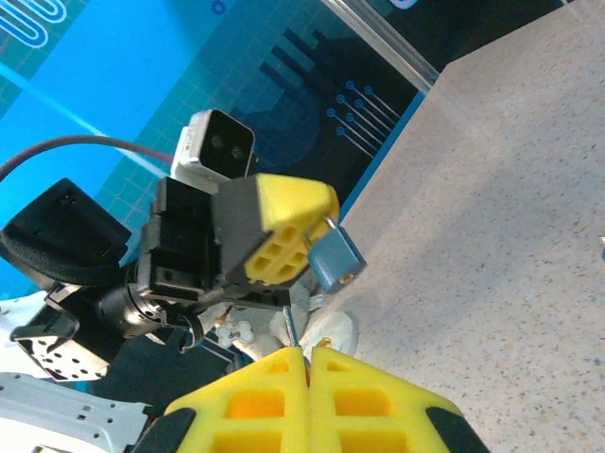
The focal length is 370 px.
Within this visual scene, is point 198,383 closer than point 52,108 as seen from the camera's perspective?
No

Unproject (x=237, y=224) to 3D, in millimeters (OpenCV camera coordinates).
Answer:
(-35, -3, 197)

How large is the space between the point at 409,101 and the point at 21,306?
791mm

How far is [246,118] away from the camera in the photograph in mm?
741

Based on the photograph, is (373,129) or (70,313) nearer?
(70,313)

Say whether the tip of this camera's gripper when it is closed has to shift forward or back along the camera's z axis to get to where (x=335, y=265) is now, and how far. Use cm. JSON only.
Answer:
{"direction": "forward", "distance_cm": 8.2}

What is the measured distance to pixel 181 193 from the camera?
0.704 feet

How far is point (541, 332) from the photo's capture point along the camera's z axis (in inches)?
10.61

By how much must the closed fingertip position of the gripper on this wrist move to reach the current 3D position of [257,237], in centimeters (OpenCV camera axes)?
(-2.4, -3.1, 9.2)

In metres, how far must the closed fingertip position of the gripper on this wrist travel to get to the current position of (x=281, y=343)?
0.53

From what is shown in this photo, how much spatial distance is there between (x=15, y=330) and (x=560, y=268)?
1.391ft

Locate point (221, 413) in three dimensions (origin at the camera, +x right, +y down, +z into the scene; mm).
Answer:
(-14, 32, 63)

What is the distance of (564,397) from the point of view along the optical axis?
0.763ft

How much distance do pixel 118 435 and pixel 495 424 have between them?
388 millimetres

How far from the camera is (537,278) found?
0.30 metres

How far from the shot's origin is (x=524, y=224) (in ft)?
1.12

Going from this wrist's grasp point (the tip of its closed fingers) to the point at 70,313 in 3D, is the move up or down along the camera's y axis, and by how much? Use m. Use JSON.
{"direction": "down", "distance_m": 0.024}

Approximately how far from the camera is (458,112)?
0.59 metres

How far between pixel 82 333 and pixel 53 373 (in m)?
0.06

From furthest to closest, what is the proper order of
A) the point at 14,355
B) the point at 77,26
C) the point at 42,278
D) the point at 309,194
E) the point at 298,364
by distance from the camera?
the point at 77,26, the point at 14,355, the point at 42,278, the point at 309,194, the point at 298,364

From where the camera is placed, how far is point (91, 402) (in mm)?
426

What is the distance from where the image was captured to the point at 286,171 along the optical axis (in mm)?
774

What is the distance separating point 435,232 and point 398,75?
50.6 centimetres

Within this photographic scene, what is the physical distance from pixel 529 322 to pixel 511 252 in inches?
2.97

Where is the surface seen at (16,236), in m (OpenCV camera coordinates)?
(-0.167, 0.004, 0.213)

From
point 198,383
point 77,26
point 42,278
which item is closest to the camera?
point 42,278

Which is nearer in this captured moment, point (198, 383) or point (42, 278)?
point (42, 278)
